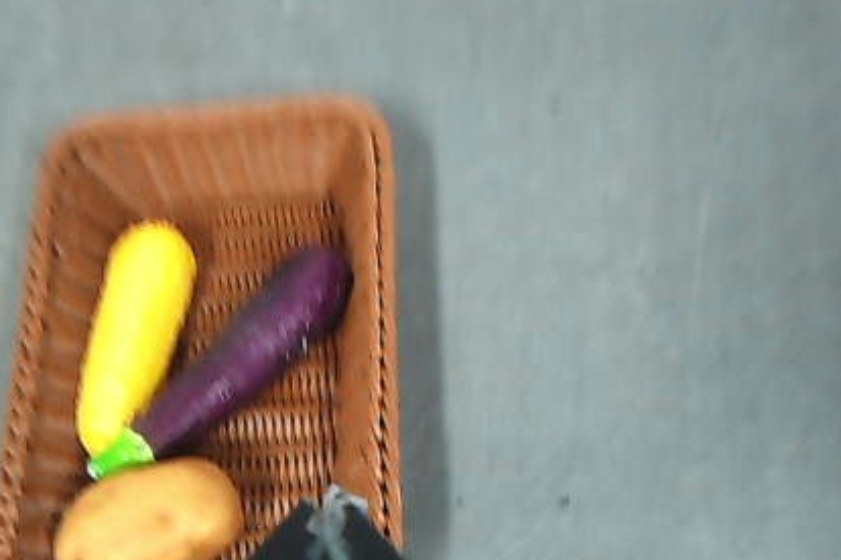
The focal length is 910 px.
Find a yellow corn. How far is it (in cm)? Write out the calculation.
Pixel: (149, 276)
Endpoints: (108, 443), (162, 224)
Apparent size = sqrt((162 - 108)^2 + (443 - 224)^2) = 226 px
Actual size ≈ 12.1 cm
Distance = focal length * actual size / apparent size = 910 * 12.1 / 226 = 48.7 cm
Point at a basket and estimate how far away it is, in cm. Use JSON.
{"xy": [263, 179], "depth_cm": 52.6}
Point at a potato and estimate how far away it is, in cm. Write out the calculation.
Pixel: (145, 528)
Endpoints: (56, 551), (238, 501)
Apparent size = sqrt((238 - 56)^2 + (551 - 501)^2) = 189 px
Actual size ≈ 8.4 cm
Distance = focal length * actual size / apparent size = 910 * 8.4 / 189 = 40.4 cm
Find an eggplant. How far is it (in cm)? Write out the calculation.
Pixel: (303, 297)
Endpoints: (143, 463), (344, 259)
Apparent size = sqrt((344 - 143)^2 + (463 - 259)^2) = 286 px
Actual size ≈ 14.5 cm
Distance = focal length * actual size / apparent size = 910 * 14.5 / 286 = 46.1 cm
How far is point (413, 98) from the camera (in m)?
0.564
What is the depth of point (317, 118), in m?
0.492
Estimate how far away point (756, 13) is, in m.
0.561
